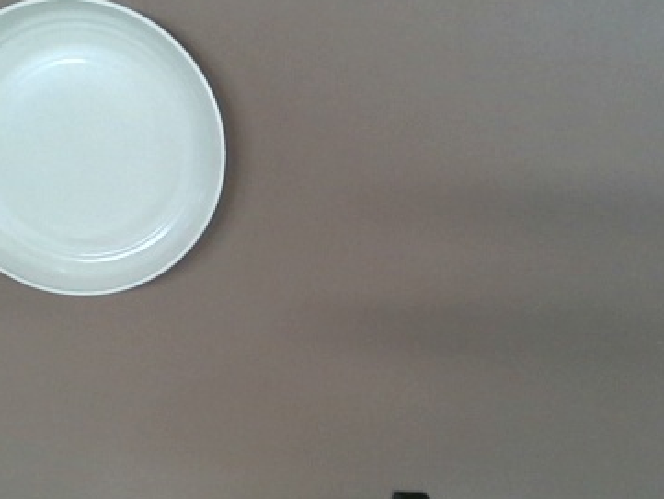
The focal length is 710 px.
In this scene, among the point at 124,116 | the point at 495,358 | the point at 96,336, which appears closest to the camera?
the point at 124,116

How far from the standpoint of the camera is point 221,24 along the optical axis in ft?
1.502

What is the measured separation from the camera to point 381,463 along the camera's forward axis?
0.576 meters

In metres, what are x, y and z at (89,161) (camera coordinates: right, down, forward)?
(-0.166, -0.060, 0.470)

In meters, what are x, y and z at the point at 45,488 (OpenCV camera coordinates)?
(-0.233, 0.196, 0.553)

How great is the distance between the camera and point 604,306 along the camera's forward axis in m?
0.553

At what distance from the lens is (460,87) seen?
19.27 inches

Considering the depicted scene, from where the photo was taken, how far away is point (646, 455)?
0.600 metres

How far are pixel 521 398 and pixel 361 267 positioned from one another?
6.57 inches

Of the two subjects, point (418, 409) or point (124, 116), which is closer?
point (124, 116)

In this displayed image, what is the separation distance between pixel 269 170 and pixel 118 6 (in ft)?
0.478

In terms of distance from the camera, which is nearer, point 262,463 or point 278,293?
point 278,293

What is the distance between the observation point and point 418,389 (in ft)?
1.833

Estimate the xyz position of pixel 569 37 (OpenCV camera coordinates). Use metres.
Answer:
(0.153, -0.138, 0.488)

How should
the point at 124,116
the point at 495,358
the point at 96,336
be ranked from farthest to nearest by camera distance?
the point at 495,358, the point at 96,336, the point at 124,116

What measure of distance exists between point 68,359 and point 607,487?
0.441 m

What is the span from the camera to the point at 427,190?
510mm

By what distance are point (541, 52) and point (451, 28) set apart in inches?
2.46

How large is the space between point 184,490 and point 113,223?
23.1cm

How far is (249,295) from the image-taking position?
51.9 centimetres

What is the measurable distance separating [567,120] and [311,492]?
341mm

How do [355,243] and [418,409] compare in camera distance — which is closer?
[355,243]

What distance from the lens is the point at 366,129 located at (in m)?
0.491
